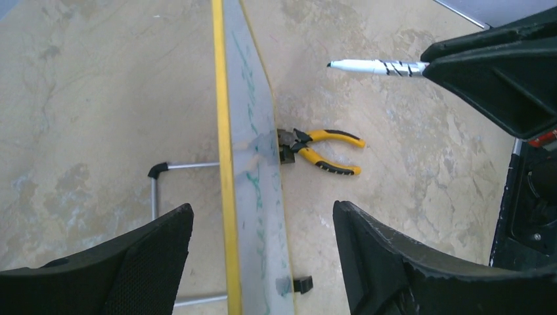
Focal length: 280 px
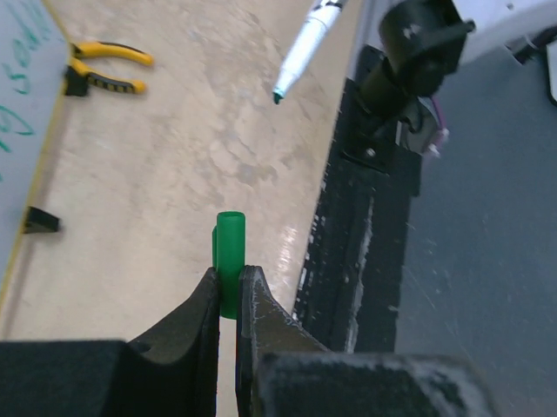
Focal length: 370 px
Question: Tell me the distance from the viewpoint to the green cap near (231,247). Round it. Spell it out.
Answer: fourteen centimetres

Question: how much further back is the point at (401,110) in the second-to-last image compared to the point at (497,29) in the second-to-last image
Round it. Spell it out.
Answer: twenty-four centimetres

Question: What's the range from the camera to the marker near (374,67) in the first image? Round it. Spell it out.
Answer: nineteen centimetres

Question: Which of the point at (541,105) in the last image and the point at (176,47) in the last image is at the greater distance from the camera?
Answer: the point at (541,105) in the last image

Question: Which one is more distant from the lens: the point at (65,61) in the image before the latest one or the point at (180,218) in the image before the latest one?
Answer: the point at (65,61) in the image before the latest one

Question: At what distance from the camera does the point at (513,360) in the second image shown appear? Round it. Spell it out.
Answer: forty-three centimetres

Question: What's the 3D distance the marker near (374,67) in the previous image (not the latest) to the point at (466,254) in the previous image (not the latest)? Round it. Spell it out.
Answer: thirty-three centimetres

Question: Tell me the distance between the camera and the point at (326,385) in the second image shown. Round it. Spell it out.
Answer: three centimetres

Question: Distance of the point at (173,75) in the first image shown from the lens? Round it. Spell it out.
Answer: thirty-six centimetres

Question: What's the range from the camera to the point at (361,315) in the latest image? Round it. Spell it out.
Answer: thirty-eight centimetres

